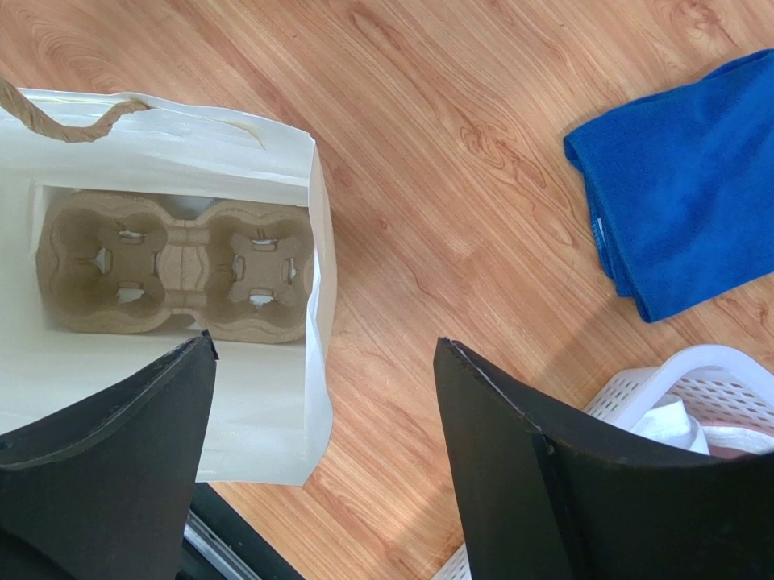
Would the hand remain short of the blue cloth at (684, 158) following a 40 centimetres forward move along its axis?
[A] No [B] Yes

A

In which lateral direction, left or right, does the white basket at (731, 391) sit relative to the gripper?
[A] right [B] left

A

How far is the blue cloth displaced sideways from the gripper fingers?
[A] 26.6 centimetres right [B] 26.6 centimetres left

A

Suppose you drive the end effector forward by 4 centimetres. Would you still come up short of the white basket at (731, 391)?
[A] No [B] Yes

B

